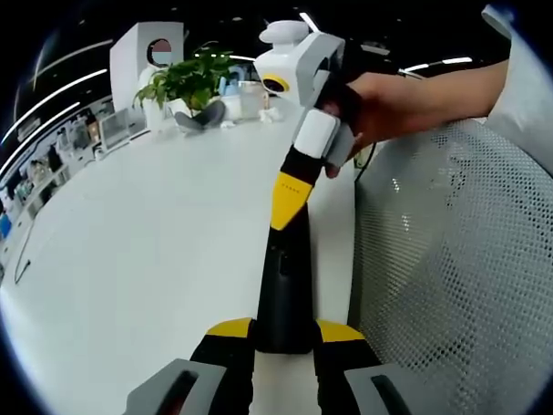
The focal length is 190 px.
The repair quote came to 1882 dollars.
Q: distance camera the wide white table seen at x=149, y=234
Measure in centimetres. Reply in plain English.
A: In camera coordinates, the wide white table seen at x=149, y=234 has a depth of 18.9 centimeters.
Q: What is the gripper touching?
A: It appears to have a long black object between its yellow-tipped fingers.
Q: The spot seen at x=284, y=271 and the potted plant seen at x=186, y=80: how much farther off is the second one, in centimetres? Reply in plain English.
A: The front-to-back separation from the spot seen at x=284, y=271 back to the potted plant seen at x=186, y=80 is 34.8 centimeters.
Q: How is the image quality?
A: The image is somewhat soft, with fisheye distortion and dark corners.
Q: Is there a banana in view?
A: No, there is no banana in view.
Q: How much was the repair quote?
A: The repair quote was 1882 dollars.
Q: Compute the norm of the vector from the spot at x=407, y=262 to the spot seen at x=284, y=271. Measure in centimetres. Reply in plain English.
A: The distance from the spot at x=407, y=262 to the spot seen at x=284, y=271 is 9.8 centimeters.
